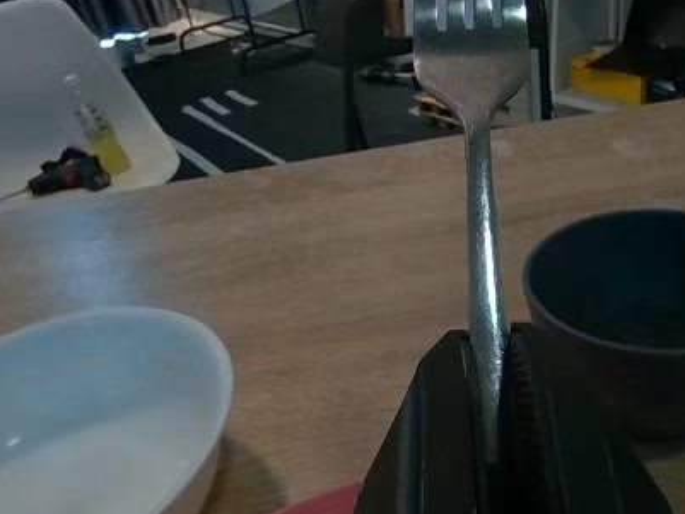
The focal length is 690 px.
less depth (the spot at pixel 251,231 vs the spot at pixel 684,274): spot at pixel 684,274
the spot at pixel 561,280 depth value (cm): 26.0
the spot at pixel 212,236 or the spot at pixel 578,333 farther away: spot at pixel 212,236
